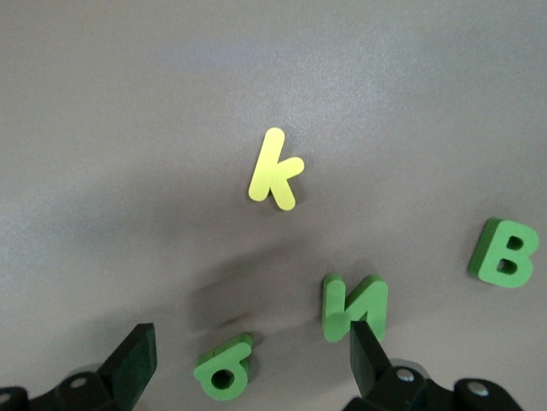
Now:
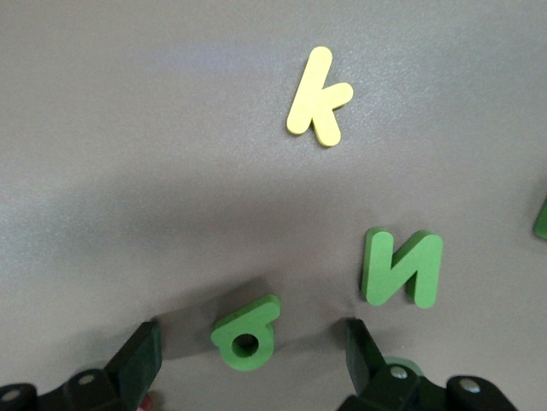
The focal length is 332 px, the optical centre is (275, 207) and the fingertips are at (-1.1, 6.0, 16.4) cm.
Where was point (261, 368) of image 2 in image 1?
[237, 399]
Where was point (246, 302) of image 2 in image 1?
[223, 342]
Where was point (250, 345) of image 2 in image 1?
[227, 378]
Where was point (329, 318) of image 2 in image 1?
[294, 357]
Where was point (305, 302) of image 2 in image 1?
[273, 341]
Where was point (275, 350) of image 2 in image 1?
[249, 384]
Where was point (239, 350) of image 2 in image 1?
[218, 383]
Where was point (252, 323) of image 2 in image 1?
[228, 360]
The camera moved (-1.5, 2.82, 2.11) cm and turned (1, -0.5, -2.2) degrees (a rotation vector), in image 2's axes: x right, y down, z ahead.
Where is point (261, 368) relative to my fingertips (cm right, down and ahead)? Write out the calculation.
In image 1: (237, 399)
Lens distortion: small
Without the rotation = (237, 399) rotated by (-1, 0.5, 2.2) degrees = (232, 405)
Shift in y = 405 - 368 = 37 px
Pixels from centre = 405 - 207 = 198 px
Depth = (focal length · move down - pixels from centre · move ahead) / shift = (332 · 2.82 - 198 · 2.11) / 37 = (936.24 - 417.78) / 37 = 518.46 / 37 = 14.0 cm
Right of the camera = (x - centre x) · depth / focal length = (261 - 275) · 14.0 / 332 = -0.6 cm
Down from the camera = (y - centre y) · depth / focal length = (368 - 207) · 14.0 / 332 = 6.8 cm
From the fingertips = (right, down, depth) - fingertips = (-0.6, 6.8, 14.0) - (-1.1, 6.0, 16.4) = (0.5, 0.8, -2.4) cm
Would closing now pinch that exact spot? yes
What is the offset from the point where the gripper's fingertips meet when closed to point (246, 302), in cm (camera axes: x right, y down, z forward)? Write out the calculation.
In image 1: (223, 342)
Lens distortion: small
Without the rotation = (223, 342) rotated by (-1, 0.5, 2.2) degrees = (220, 347)
Shift in y = 347 - 302 = 45 px
Pixels from centre = 347 - 207 = 140 px
Depth = (focal length · move down - pixels from centre · move ahead) / shift = (332 · 2.82 - 140 · 2.11) / 45 = (936.24 - 295.4) / 45 = 640.84 / 45 = 14.2 cm
Right of the camera = (x - centre x) · depth / focal length = (246 - 275) · 14.2 / 332 = -1.2 cm
Down from the camera = (y - centre y) · depth / focal length = (302 - 207) · 14.2 / 332 = 4.1 cm
From the fingertips = (right, down, depth) - fingertips = (-1.2, 4.1, 14.2) - (-1.1, 6.0, 16.4) = (-0.1, -1.9, -2.2) cm
Would closing now pinch that exact spot? no
